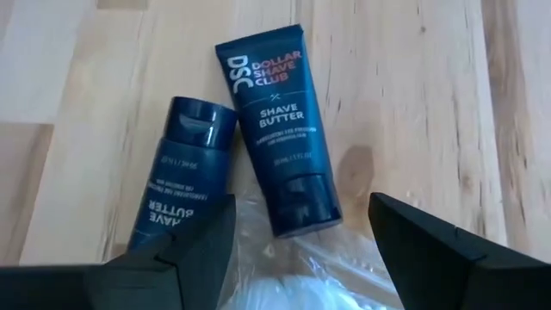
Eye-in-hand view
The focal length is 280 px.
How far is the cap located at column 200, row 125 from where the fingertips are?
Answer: 0.053 metres.
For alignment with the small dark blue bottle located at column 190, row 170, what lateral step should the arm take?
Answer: 0.047 metres left.
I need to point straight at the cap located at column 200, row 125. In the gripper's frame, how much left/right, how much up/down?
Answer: 0.043 metres left; 0.027 metres up.
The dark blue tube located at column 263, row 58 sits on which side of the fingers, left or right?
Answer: Left.
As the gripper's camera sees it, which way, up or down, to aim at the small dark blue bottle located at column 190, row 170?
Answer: Up.
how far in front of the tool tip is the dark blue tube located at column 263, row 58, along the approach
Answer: 0.048 metres.
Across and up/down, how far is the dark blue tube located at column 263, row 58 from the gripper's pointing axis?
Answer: 0.020 metres left; 0.052 metres up.
